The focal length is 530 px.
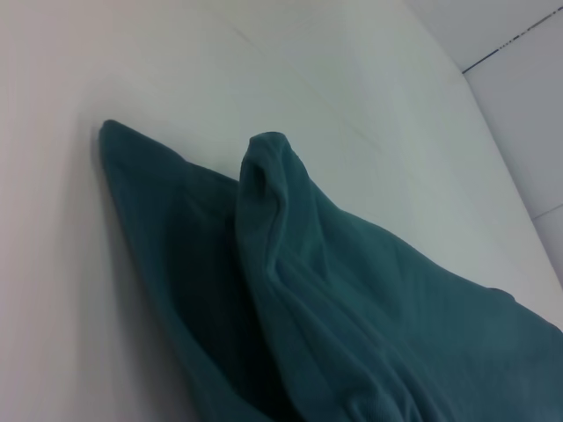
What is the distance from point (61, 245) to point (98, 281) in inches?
0.70

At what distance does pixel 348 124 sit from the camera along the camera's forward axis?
0.481m

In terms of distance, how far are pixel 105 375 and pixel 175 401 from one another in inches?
1.15

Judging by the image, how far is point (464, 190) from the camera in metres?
0.700

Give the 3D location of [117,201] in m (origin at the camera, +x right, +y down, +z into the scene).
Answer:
(-0.063, -0.005, 0.215)

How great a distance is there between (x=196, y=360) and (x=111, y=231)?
0.059m

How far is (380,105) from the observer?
0.589 metres

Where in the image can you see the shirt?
(333, 300)

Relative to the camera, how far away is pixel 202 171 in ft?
0.839

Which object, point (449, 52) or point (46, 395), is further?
point (449, 52)

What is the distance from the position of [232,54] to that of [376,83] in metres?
0.293

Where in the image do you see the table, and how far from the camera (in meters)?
(177, 61), 0.307 meters

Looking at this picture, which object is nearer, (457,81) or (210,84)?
(210,84)

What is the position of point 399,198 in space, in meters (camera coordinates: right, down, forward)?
(0.114, -0.015, 0.492)

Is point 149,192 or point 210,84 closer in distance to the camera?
point 149,192

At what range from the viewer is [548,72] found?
1.061m

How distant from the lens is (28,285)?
171 millimetres

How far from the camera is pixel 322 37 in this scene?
1.789ft

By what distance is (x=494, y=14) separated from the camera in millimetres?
1078
